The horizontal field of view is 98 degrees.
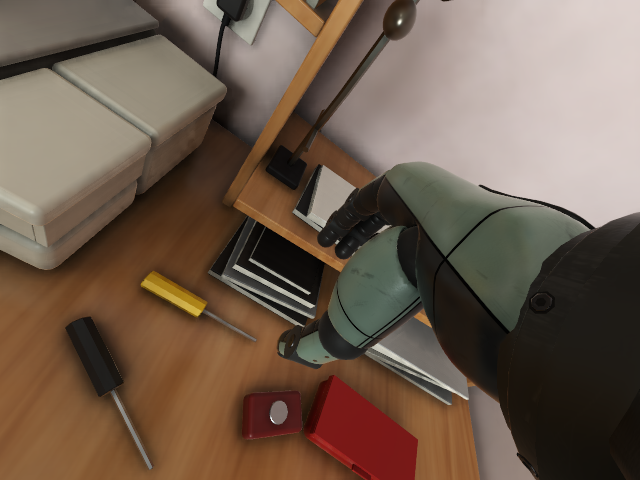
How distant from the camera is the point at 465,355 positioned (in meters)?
0.063

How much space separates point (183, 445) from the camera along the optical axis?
285 mm

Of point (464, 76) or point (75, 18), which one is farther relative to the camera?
point (464, 76)

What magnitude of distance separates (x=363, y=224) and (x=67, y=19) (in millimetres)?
368

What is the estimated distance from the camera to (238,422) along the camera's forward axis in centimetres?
32.2

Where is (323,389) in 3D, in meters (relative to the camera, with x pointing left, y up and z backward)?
(-0.005, -0.204, -0.380)

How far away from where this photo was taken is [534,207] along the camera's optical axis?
0.217ft

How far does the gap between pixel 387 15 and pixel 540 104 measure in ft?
1.121

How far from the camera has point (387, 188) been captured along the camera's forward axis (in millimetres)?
121

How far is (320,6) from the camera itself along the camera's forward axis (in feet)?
0.929

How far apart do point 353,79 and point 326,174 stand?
5.84 inches

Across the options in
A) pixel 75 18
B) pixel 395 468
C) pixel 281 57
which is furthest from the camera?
pixel 281 57

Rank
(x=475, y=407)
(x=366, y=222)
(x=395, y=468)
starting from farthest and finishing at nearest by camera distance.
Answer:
(x=475, y=407)
(x=395, y=468)
(x=366, y=222)

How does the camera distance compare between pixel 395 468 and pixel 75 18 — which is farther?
pixel 395 468

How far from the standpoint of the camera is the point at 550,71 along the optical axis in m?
0.402

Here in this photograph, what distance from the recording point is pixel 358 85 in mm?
463

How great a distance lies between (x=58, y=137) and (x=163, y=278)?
6.63 inches

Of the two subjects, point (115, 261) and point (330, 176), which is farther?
point (330, 176)

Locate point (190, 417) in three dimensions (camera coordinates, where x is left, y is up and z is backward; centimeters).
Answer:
(13.9, -19.0, -29.9)

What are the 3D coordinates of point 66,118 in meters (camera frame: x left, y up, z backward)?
(0.223, 0.107, -0.246)

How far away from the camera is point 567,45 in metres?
0.379

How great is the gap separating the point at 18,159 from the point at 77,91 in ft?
0.320

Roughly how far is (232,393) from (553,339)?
36.3 cm
